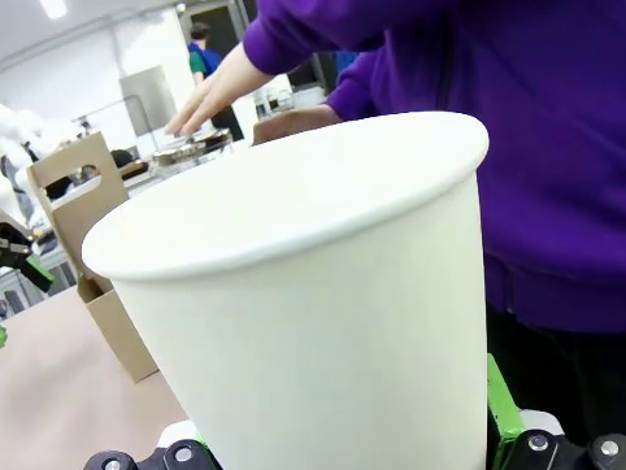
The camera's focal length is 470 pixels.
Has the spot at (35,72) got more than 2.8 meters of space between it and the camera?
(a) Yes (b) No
a
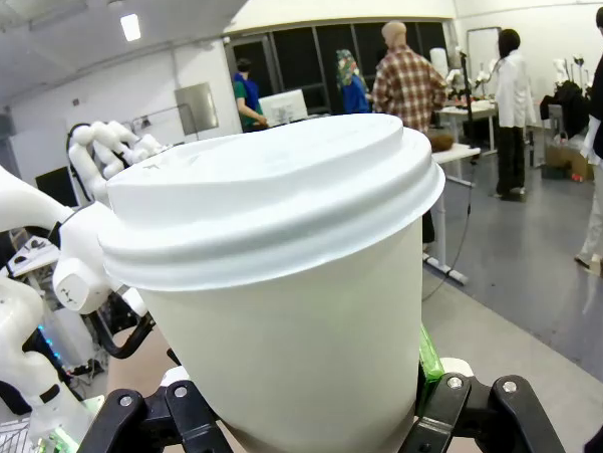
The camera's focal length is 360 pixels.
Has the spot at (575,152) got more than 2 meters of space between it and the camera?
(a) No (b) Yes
b
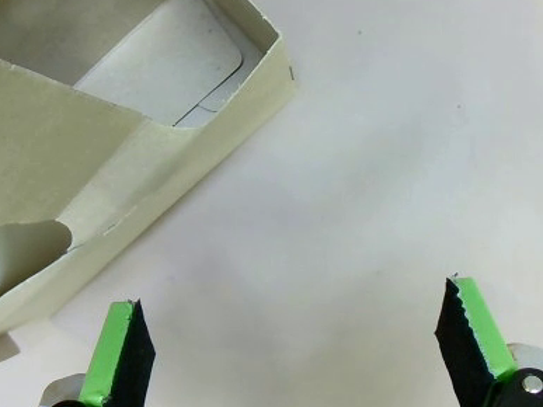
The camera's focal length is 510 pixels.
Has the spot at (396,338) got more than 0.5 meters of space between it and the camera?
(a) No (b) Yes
a
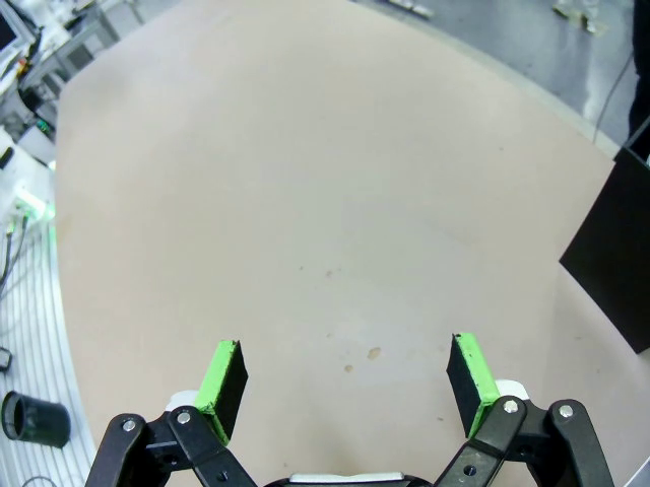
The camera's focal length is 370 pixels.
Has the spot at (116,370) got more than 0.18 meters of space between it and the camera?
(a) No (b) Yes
b
